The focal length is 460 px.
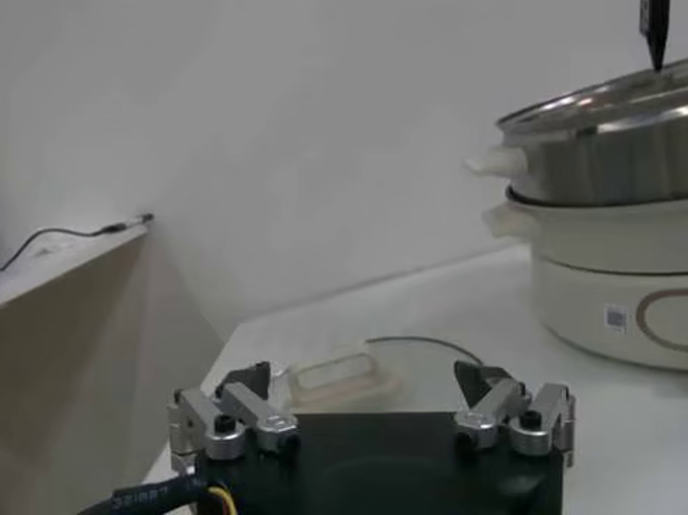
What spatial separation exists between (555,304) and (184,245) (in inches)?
23.12

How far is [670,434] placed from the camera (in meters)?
0.317

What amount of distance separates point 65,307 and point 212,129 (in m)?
0.418

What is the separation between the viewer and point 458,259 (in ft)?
2.524

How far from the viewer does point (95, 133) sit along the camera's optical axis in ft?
2.408

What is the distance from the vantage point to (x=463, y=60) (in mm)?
691

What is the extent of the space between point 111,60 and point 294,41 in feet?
0.942

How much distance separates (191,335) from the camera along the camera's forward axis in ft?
2.686

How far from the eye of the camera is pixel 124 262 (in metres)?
0.785

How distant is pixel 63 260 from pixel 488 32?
2.195 ft

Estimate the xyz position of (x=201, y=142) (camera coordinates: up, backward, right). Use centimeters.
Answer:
(18.4, -73.3, -22.9)

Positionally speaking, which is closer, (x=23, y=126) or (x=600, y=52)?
(x=600, y=52)

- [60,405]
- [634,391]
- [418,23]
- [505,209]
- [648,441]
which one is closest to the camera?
[648,441]

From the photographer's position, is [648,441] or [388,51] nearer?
[648,441]

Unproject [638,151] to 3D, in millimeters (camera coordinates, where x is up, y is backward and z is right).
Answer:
(72, -314, 201)

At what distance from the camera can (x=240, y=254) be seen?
77.9cm

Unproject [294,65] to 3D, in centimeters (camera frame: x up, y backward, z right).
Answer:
(29.2, -69.9, -7.5)

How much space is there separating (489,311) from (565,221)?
21.3cm

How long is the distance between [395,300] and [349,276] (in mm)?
124

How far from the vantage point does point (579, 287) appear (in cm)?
39.1

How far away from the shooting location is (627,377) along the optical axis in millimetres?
383

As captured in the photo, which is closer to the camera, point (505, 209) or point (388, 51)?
point (505, 209)

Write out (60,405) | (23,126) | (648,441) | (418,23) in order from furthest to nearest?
(60,405) → (23,126) → (418,23) → (648,441)
